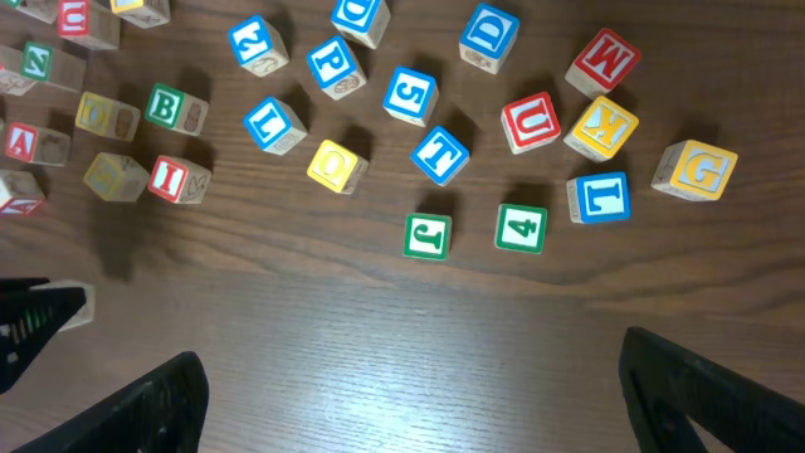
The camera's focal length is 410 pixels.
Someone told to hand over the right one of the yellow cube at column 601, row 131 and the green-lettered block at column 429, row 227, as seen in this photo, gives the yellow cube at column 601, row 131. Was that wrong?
no

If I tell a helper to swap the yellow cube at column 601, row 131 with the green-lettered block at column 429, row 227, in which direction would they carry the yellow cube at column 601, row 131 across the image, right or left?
left

